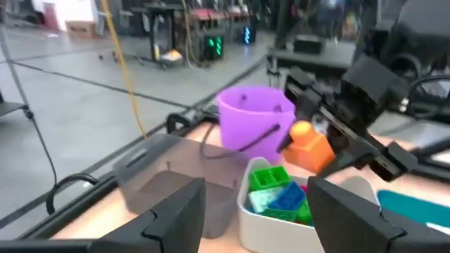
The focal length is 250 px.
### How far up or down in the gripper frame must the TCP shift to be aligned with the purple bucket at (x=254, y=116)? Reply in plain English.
The TCP, moving up or down in the tool frame to center on the purple bucket at (x=254, y=116), needs to go 0.062 m down.

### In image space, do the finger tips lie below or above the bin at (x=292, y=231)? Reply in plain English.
The finger tips appear above the bin at (x=292, y=231) in the photo.

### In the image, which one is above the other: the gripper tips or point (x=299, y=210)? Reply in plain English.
In the image, the gripper tips are above point (x=299, y=210).

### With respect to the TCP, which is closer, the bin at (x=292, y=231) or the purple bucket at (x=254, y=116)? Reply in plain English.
Of the bin at (x=292, y=231) and the purple bucket at (x=254, y=116), the one with less distance to the fingertips is the bin.

